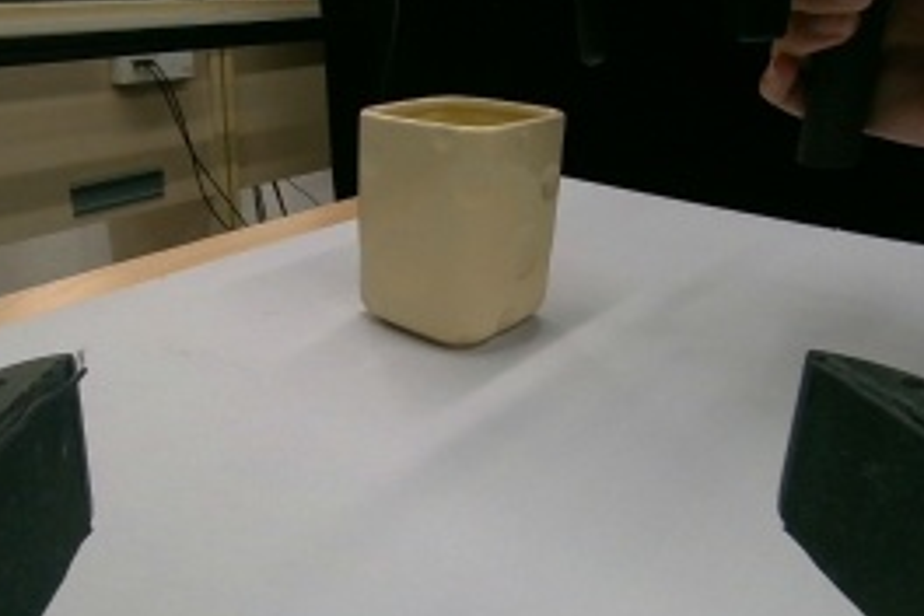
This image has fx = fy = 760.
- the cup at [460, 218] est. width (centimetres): 9.8
